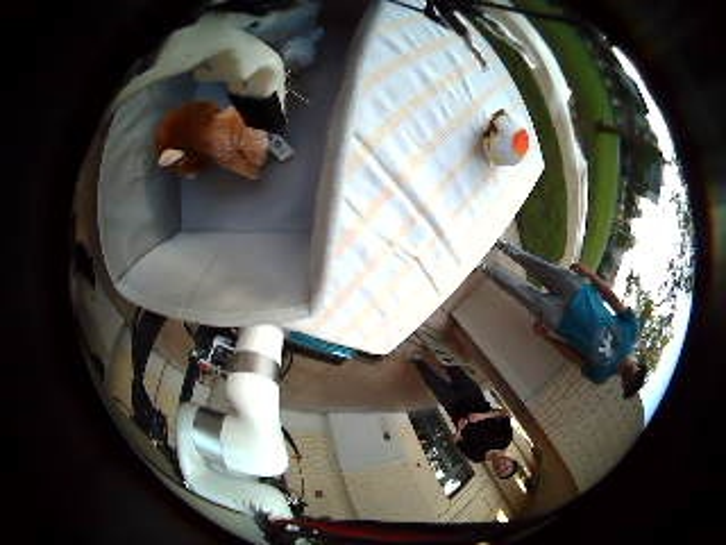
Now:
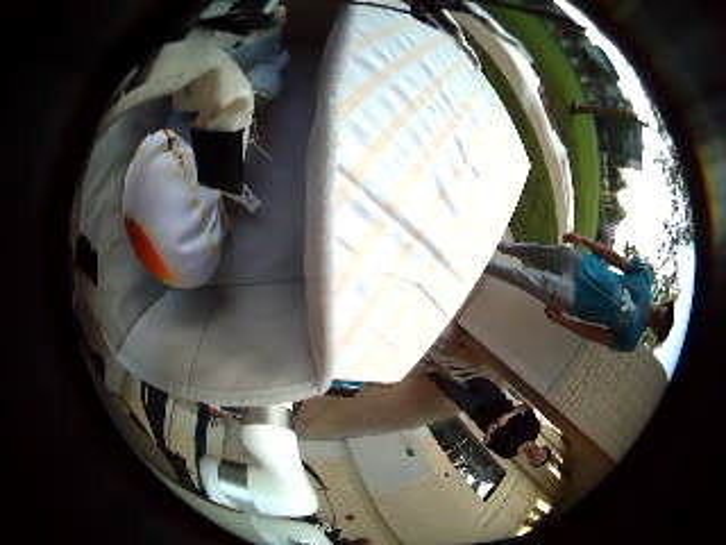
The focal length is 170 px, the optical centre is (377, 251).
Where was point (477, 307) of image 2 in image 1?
[471, 304]
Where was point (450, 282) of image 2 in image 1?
[448, 262]
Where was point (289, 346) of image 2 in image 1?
[290, 278]
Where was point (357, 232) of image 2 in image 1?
[365, 197]
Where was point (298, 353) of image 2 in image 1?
[297, 283]
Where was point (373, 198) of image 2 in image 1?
[384, 168]
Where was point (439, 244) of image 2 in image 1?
[441, 222]
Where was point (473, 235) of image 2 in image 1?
[475, 220]
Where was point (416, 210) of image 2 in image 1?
[423, 185]
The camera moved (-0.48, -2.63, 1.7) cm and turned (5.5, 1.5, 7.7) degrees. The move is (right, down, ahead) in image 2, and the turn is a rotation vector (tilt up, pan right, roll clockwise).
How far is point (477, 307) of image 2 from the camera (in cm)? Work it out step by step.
Match in image 1: (471, 304)
Lens distortion: too large to triangulate
Depth by eye ≈ 161.4 cm
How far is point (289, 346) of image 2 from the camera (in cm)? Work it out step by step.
Match in image 1: (290, 278)
Lens distortion: too large to triangulate
Depth by eye ≈ 10.7 cm
